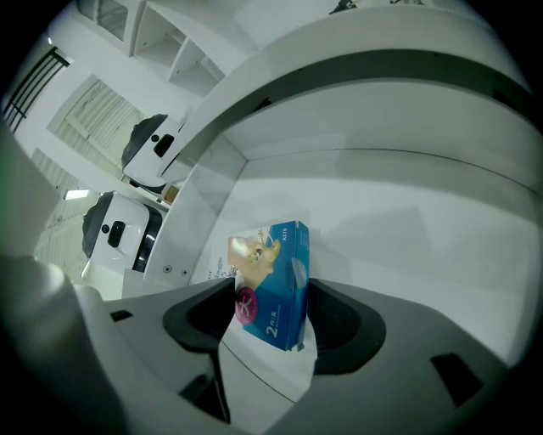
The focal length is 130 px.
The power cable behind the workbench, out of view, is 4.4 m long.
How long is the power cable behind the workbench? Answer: 4.4 m
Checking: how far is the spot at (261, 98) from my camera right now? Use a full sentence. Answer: The spot at (261, 98) has a depth from the camera of 256 mm.
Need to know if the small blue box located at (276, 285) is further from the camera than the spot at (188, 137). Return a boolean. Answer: False
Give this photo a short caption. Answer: Robot gripper holding a blue box
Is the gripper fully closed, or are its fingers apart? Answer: Partly open, fingers apart
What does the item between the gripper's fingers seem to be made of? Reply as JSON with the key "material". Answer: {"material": "cardboard"}
